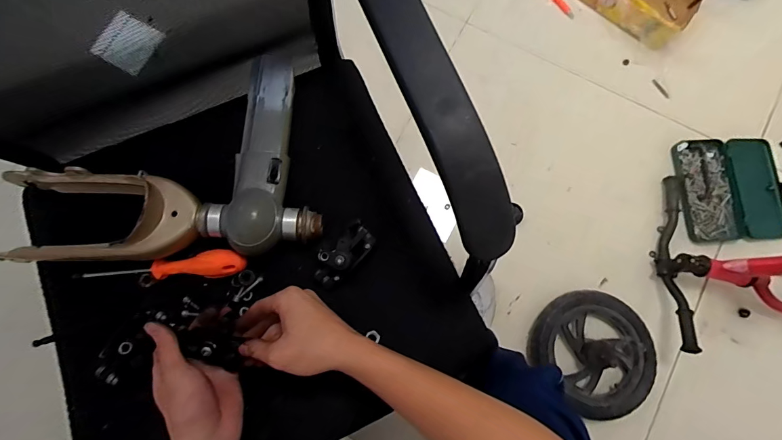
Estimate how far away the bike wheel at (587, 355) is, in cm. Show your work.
Edge pixels: (550, 301), (643, 401)
True size across the line of sight: about 29.4 cm
Apparent size = sqrt((643 - 550)^2 + (401 - 301)^2) = 137 px
Focal length: about 400 px
Distance from the camera = focal length * true size / apparent size = 400 * 29.4 / 137 = 85.8 cm
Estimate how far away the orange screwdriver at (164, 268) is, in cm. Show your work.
Edge pixels: (74, 275), (244, 268)
True size across the line of sight: about 19.8 cm
Apparent size = sqrt((244 - 74)^2 + (275 - 268)^2) = 170 px
Distance from the camera = focal length * true size / apparent size = 400 * 19.8 / 170 = 46.6 cm
